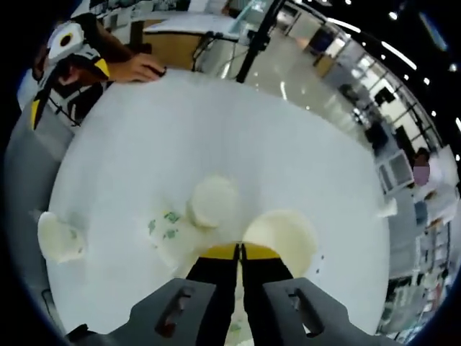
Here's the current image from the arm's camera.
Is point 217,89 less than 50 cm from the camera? yes
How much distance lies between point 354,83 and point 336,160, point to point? approx. 490.6 cm
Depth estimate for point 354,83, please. approx. 297.3 cm
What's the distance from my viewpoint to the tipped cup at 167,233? approx. 15.3 cm
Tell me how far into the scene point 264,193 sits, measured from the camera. approx. 28.7 cm
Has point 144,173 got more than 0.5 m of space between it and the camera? no
